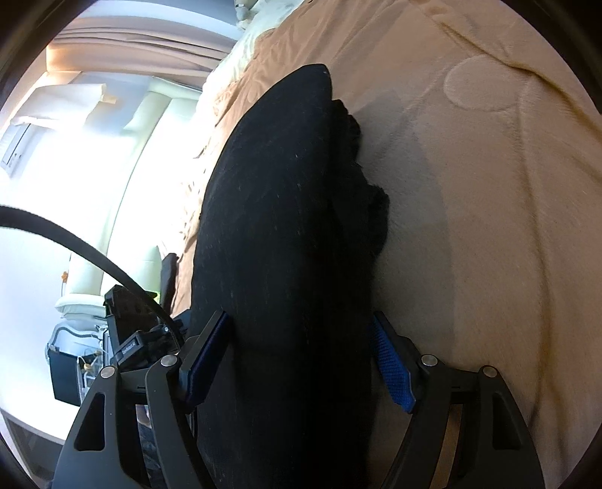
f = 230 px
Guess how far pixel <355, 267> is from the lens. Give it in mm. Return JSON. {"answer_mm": 102}
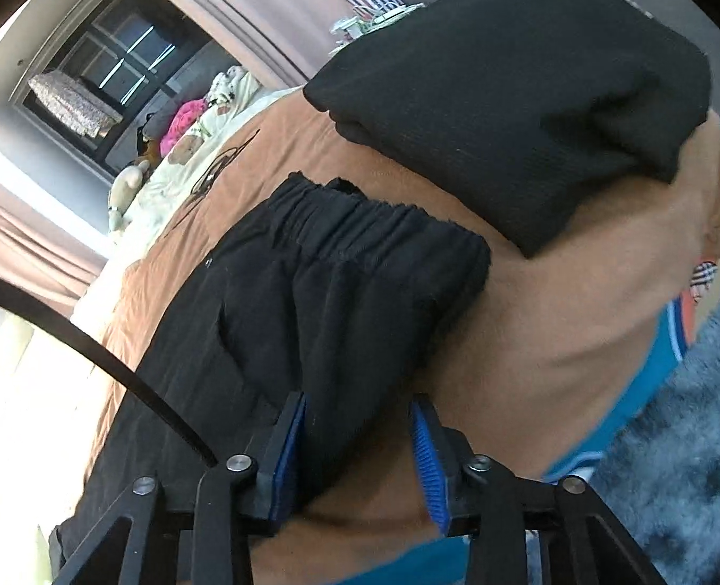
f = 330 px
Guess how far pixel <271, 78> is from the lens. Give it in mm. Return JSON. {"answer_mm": 1238}
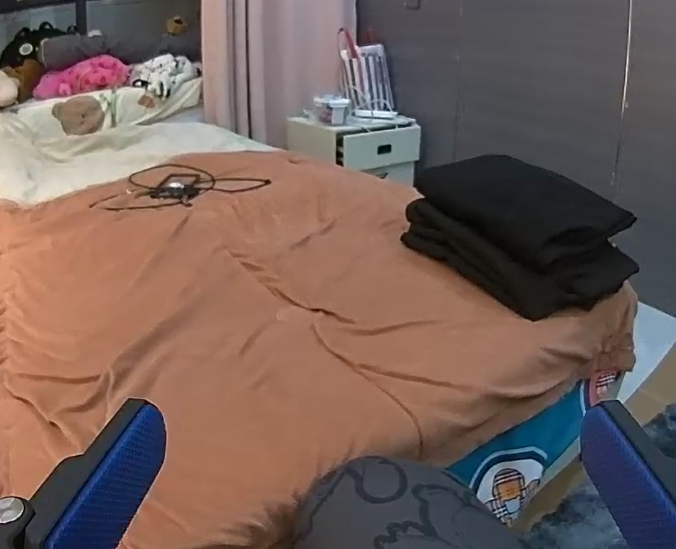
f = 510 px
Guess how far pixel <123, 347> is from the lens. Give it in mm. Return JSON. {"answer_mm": 523}
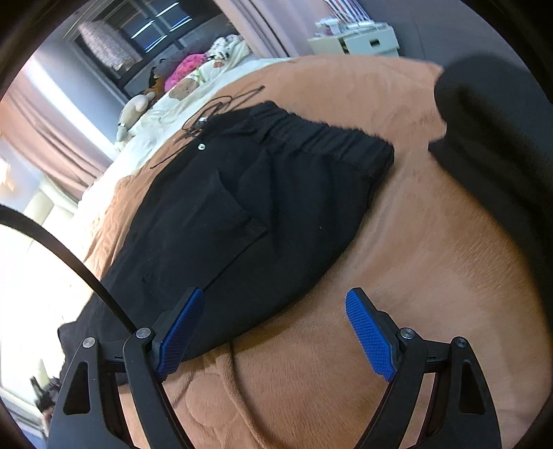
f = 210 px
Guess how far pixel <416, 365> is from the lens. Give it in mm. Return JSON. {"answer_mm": 51}
